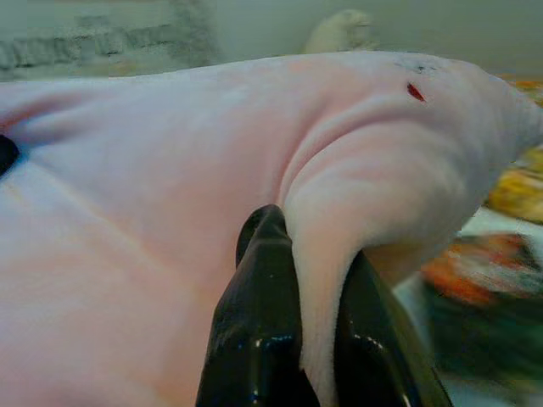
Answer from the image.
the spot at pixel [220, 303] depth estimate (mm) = 64
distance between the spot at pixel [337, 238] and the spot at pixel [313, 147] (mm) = 54
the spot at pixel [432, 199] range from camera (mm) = 105
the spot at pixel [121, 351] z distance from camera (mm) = 89
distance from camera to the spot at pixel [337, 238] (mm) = 68
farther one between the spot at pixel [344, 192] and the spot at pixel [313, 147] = spot at pixel [313, 147]
